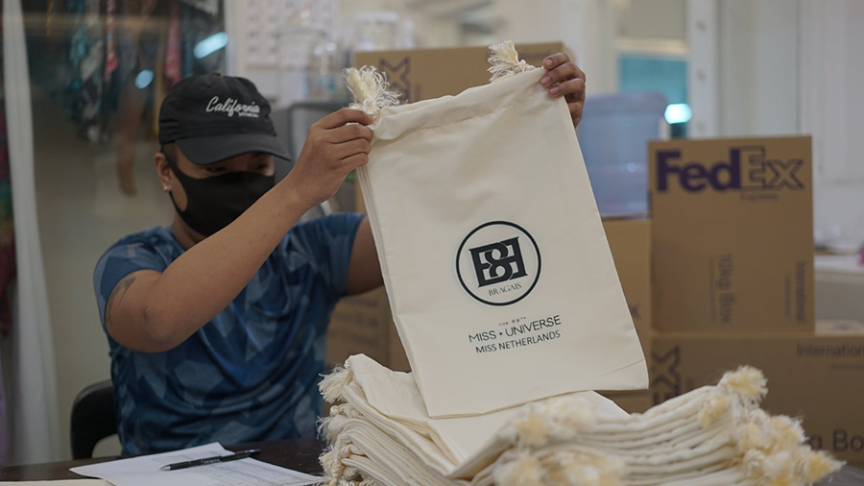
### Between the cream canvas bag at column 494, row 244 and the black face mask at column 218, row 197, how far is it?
The distance is about 0.54 m.

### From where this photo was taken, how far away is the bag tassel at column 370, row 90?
1.42 m or so.

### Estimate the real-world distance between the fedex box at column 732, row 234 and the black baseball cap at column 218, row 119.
Around 1.14 m.

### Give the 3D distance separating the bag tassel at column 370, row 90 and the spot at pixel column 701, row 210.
~1.16 m

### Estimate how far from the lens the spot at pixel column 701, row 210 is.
Maybe 2.38 m.

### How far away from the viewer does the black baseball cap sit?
That's 1.74 m.

